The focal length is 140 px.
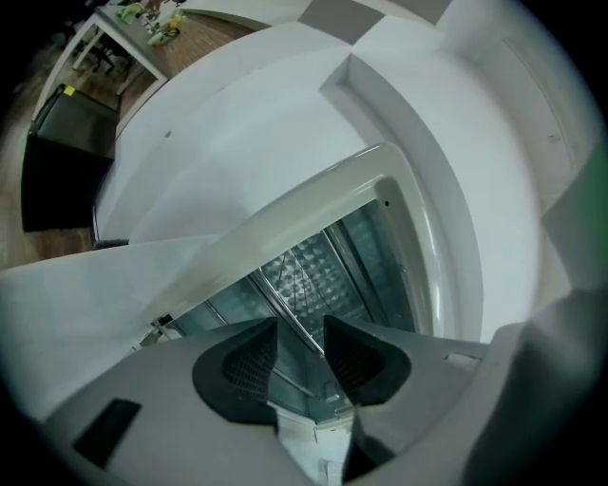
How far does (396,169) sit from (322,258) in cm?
27.9

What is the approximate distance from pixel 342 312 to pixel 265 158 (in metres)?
0.563

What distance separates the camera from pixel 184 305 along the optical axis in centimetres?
8.3

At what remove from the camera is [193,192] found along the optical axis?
468 millimetres

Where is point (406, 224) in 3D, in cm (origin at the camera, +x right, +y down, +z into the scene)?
(6.4, -1.2, 7.7)

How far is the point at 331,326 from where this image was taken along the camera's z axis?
87 millimetres

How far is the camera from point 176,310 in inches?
3.34

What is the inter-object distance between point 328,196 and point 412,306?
0.119m

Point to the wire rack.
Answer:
(306,271)

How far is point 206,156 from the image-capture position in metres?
0.458

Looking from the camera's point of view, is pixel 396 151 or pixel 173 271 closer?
pixel 396 151

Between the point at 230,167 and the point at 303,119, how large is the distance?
340mm

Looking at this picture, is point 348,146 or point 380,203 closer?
point 380,203

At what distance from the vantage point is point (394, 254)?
3.70 inches

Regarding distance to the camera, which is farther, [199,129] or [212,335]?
[199,129]

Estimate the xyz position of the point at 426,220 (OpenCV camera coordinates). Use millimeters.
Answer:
(78, -15, 74)

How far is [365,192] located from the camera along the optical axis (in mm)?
72

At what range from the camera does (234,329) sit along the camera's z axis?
7.1cm
